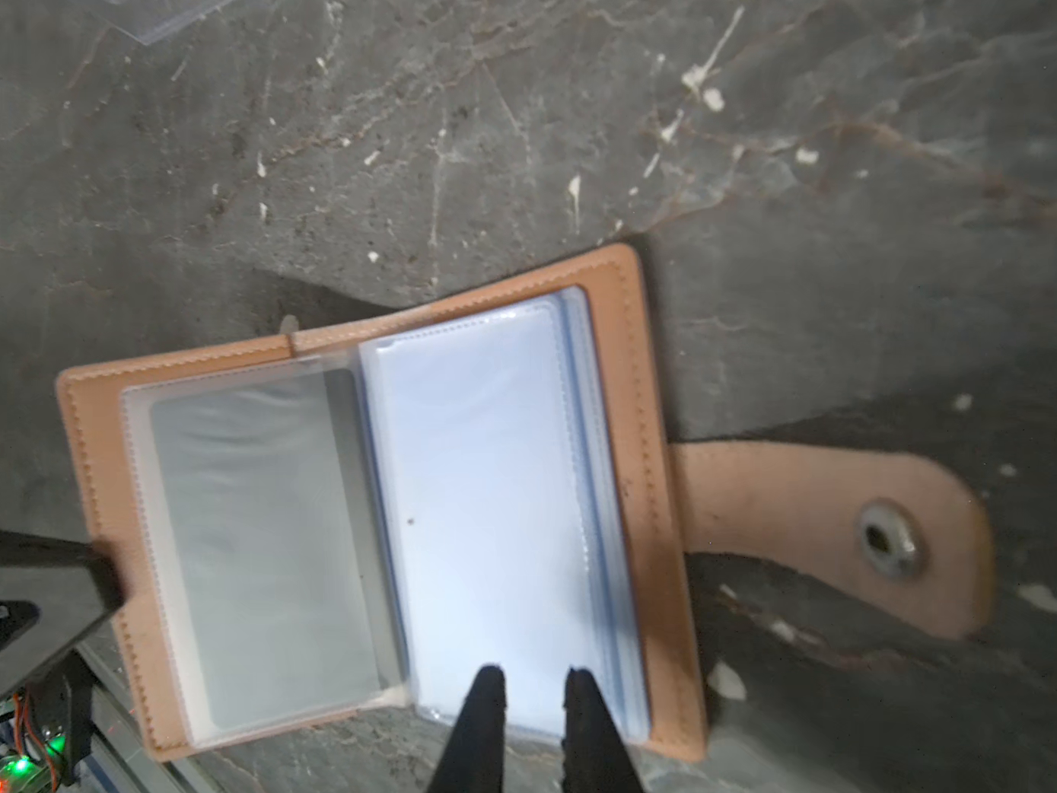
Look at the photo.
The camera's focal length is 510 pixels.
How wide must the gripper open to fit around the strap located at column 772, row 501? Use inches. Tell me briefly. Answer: The real-world width of the strap located at column 772, row 501 is close to 0.9 in.
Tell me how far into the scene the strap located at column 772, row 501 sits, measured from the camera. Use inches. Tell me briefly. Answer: The strap located at column 772, row 501 appears at a camera distance of 4.0 in.
